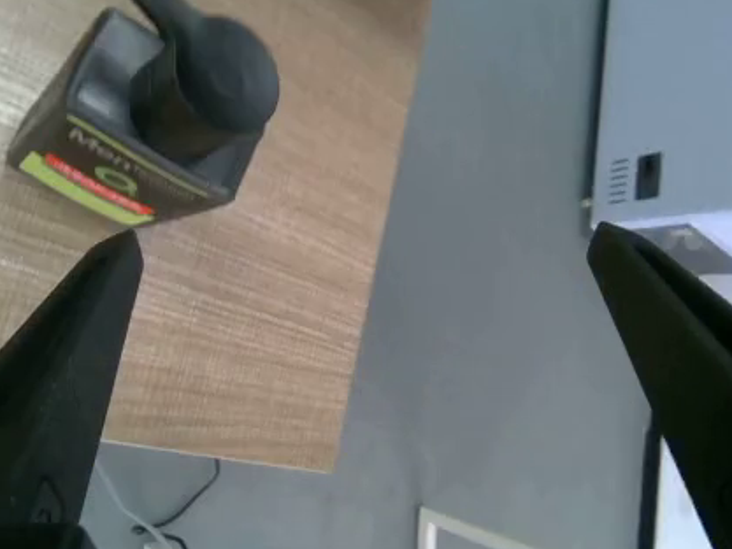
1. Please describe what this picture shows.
A black bottle with a pump-like top and a green and red label stands near the edge of a wood-grain surface, with a grey floor and a pale grey boxy object beyond it and dark gripper fingers at the sides.
2. Depth of pixel (323, 448) from the viewer, in inches? Leave out the unit.
13.9
3. Is pixel (190, 153) out past 4 in from the camera? (Y/N)
Y
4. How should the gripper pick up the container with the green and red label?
It should grasp the body firmly from opposite sides and avoid pressing down on the top.
5. The black pump bottle at (153, 120) is how far from the camera, in inches? Leave out the unit.
6.7
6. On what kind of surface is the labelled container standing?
A light brown wood-grain tabletop.
